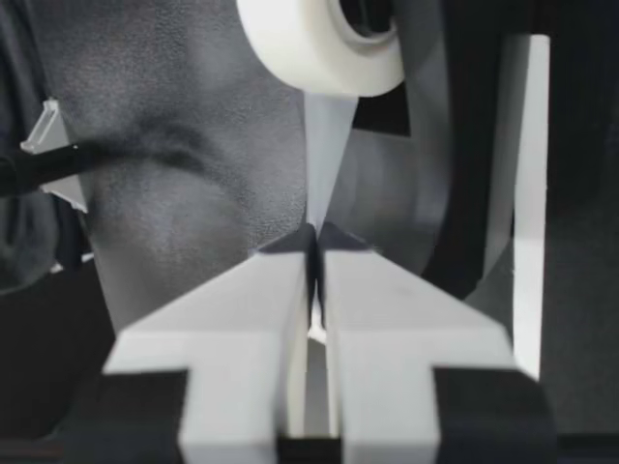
depth at point <63, 83> (inches) = 15.0
the roll at <299, 49> camera range (inches) = 5.5
the roll at <299, 49>–point <80, 66> distance (inches) = 10.2
point <80, 66> depth from viewpoint (inches) = 14.1
point <96, 72> observed depth (inches) = 13.7
camera depth of point <504, 171> (inches) = 6.8
depth to point <609, 40> (inches) = 6.1
camera depth of point <615, 345> (inches) = 7.3
